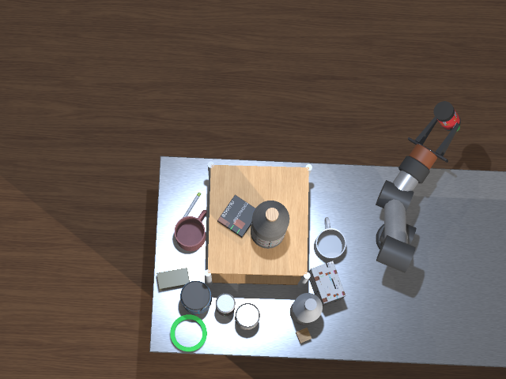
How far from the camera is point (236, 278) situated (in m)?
3.433

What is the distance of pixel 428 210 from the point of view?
348.9cm

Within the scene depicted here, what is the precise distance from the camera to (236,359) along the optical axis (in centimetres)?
419.3

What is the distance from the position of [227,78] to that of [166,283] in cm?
115.7

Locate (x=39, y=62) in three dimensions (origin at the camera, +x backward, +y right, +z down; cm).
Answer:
(-434.2, -74.1, -44.0)

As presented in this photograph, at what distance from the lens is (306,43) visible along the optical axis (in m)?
4.373

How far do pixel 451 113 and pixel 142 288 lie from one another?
4.711ft

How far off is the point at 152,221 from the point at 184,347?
940 millimetres

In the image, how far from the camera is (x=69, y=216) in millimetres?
4258

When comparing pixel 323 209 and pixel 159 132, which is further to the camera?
pixel 159 132

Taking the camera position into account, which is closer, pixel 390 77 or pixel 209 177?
pixel 209 177

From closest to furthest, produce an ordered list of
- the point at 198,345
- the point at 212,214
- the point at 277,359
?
1. the point at 212,214
2. the point at 198,345
3. the point at 277,359

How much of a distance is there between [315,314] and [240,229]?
0.990ft

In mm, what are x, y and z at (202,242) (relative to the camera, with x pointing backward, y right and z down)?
(-3411, -137, 145)

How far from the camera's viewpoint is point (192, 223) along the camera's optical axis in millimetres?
3466

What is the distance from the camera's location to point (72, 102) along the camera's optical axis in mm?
4322

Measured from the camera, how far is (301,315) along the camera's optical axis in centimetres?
322.7
